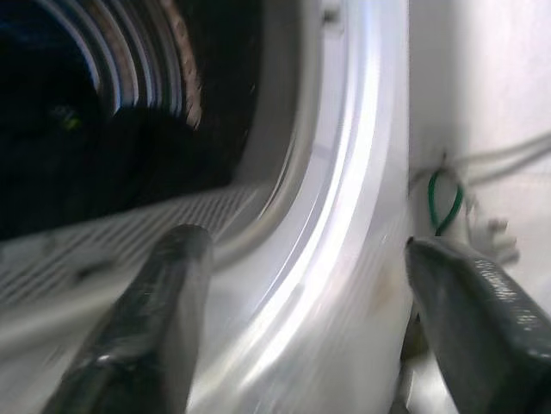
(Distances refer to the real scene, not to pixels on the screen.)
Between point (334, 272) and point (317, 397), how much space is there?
8.3cm

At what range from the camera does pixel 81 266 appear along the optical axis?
7.45 inches

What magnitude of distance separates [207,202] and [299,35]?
0.136 meters

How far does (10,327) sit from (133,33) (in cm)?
60.4

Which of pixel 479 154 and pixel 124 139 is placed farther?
pixel 479 154

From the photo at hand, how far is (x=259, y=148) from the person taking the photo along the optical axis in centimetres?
28.6

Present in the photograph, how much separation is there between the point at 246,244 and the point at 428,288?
5.44 inches

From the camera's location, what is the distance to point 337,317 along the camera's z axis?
0.792 feet

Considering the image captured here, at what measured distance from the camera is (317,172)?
0.253 meters

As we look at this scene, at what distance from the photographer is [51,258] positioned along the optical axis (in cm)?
18.7

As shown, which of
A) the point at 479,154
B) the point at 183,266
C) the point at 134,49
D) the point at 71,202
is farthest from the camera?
the point at 134,49

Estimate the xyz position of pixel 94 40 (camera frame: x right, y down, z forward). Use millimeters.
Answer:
(-328, -300, 597)

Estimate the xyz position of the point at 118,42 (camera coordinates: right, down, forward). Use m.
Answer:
(-0.291, -0.301, 0.609)

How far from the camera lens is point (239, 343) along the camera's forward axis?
0.690ft

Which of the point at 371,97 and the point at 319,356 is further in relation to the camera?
the point at 371,97

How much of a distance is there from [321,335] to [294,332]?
0.071 ft

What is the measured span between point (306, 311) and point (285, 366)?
0.036 metres

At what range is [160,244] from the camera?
3.25 inches

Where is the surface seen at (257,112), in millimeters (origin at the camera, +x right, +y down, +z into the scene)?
(-21, -90, 318)

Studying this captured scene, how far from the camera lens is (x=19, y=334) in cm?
14.4

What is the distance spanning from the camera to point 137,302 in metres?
0.062

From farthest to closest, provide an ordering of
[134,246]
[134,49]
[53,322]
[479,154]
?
1. [134,49]
2. [479,154]
3. [134,246]
4. [53,322]

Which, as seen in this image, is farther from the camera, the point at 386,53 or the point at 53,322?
the point at 386,53
